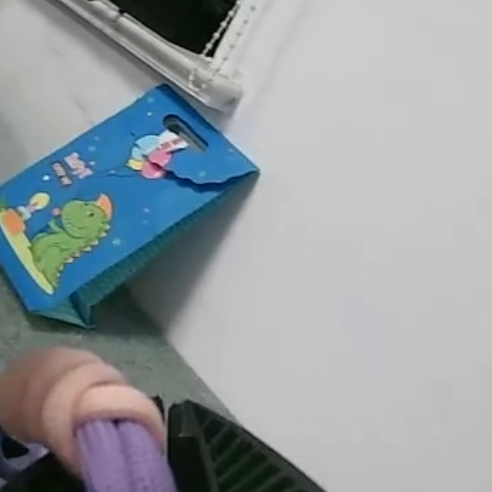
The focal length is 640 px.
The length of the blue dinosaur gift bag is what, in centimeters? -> 26.9 cm.
